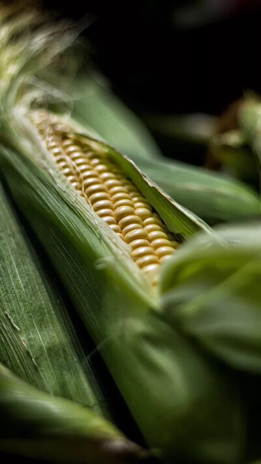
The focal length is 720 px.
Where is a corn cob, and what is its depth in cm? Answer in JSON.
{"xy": [109, 194], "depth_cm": 32.7}
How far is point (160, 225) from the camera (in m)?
0.312
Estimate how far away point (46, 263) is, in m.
0.332
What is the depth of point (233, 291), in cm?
25.7
